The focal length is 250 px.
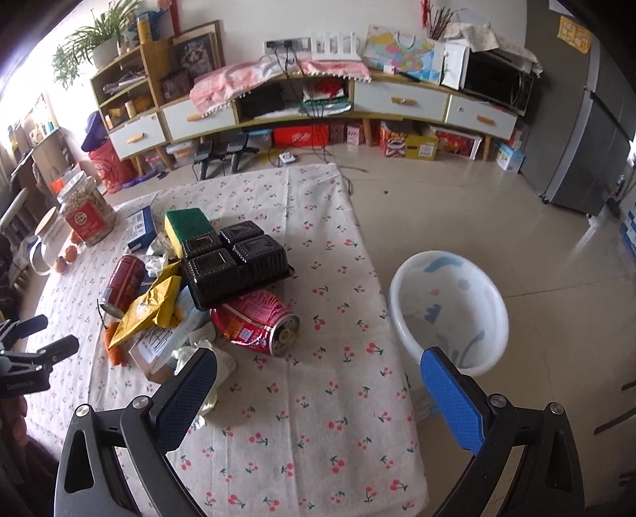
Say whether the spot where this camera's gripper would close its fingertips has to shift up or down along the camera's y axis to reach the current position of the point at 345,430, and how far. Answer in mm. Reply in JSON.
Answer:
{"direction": "down", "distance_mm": 106}

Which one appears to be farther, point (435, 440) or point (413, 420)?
point (435, 440)

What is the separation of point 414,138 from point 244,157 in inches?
32.97

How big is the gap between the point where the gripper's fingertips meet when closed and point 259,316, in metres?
0.125

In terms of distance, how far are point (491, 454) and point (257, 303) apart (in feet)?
0.772

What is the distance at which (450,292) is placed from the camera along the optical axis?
37.7 centimetres

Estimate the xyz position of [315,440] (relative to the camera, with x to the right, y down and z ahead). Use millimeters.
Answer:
(-4, 150, 195)

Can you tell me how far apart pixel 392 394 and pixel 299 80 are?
1.283m

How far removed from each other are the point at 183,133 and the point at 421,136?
1.170 m

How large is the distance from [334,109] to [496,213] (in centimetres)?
84.7

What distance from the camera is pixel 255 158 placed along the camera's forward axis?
1086 millimetres

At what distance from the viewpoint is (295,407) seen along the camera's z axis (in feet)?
0.701

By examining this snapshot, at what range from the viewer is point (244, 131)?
1014mm

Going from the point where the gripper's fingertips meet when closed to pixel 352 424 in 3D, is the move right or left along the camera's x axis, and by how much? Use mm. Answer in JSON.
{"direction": "right", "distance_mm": 30}

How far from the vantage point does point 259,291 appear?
9.99 inches

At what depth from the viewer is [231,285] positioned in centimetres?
23.2

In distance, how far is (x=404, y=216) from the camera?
0.817 m

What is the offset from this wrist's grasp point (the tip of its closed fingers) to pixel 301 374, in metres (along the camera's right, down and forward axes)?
(-0.019, 0.058, 0.104)

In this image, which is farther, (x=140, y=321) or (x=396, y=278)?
(x=396, y=278)

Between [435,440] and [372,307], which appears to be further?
[435,440]

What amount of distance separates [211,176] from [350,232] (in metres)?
0.979

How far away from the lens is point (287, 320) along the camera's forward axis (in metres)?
0.233

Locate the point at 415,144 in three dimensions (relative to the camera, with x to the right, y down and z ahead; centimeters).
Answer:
(46.1, -65.3, 98.8)

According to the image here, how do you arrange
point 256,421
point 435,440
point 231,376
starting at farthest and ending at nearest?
point 435,440 > point 231,376 > point 256,421

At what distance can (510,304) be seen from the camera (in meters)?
0.606

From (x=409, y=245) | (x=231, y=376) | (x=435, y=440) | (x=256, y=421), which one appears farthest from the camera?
(x=409, y=245)

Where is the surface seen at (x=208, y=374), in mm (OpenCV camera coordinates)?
(-50, 42, 95)
